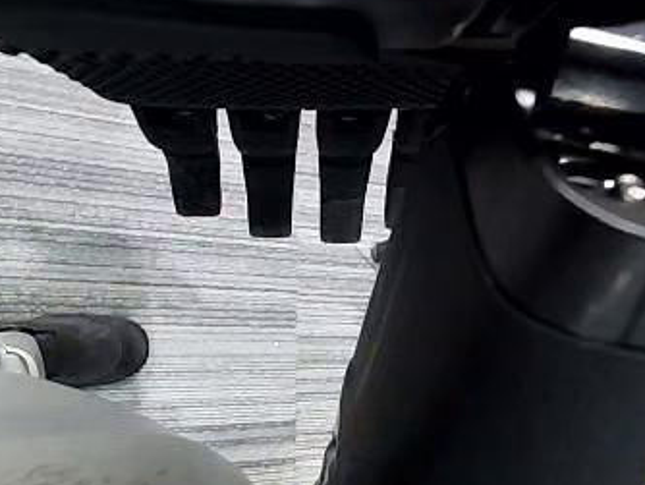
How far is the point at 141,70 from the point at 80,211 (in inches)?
19.97

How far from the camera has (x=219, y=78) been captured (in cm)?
7.4

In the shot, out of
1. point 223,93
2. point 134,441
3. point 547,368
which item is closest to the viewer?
point 547,368

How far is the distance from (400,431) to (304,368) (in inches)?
22.49

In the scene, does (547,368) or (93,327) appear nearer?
(547,368)

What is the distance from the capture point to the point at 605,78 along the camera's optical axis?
0.05 metres

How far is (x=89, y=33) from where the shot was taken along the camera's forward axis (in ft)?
0.20

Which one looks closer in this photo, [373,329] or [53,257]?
[373,329]

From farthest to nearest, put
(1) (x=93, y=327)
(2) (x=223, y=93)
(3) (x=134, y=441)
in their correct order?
(1) (x=93, y=327), (3) (x=134, y=441), (2) (x=223, y=93)

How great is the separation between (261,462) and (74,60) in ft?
1.93

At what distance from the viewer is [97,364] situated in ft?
1.71

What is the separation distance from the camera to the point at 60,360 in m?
0.51

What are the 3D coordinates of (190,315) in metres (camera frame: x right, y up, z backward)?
(-0.129, -0.071, -0.576)

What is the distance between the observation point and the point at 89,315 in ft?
1.76

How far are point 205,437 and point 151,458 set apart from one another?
49.3 centimetres

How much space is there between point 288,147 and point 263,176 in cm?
1.7

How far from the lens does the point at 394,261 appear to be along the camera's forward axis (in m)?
0.07

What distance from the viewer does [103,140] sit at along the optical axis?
547mm

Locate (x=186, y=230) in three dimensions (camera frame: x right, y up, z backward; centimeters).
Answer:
(-13.4, 1.2, -57.6)

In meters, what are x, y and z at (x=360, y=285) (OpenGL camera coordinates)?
(0.042, -0.047, -0.656)

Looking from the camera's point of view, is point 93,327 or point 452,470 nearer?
point 452,470

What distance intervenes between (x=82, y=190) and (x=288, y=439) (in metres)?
0.32

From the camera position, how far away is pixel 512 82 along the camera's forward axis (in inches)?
2.22
